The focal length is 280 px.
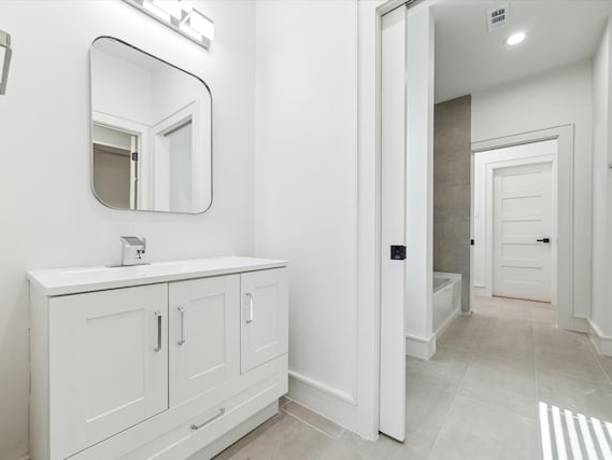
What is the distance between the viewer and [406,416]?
1500 millimetres

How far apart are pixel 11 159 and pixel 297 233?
124cm

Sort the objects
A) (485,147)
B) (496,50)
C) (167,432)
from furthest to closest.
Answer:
(485,147) > (496,50) > (167,432)

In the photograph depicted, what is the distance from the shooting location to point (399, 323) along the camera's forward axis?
1.31 metres

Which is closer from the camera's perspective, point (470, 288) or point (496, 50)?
point (496, 50)

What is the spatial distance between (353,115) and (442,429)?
1623 mm

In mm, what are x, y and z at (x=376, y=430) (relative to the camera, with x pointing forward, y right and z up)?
(1344, 343, -961)

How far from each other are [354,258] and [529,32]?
2.85m

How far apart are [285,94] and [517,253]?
4480mm

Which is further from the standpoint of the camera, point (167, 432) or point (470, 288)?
point (470, 288)

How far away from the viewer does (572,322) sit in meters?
2.79

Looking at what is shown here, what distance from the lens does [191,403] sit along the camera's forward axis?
3.53 ft

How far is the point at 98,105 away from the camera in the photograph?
1.24 m

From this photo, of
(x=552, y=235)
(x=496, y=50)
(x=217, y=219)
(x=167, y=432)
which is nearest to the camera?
(x=167, y=432)

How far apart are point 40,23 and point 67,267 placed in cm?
96

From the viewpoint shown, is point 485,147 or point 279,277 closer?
point 279,277

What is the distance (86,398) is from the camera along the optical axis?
2.74ft

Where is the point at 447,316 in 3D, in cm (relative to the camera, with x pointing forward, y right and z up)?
(301, 154, -93)

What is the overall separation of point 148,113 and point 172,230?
594mm

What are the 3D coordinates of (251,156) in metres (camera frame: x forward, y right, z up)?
(1.88, -0.37, 0.49)

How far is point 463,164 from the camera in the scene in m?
3.49

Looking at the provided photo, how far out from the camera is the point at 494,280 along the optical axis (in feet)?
14.7

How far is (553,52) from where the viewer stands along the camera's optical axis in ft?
8.99
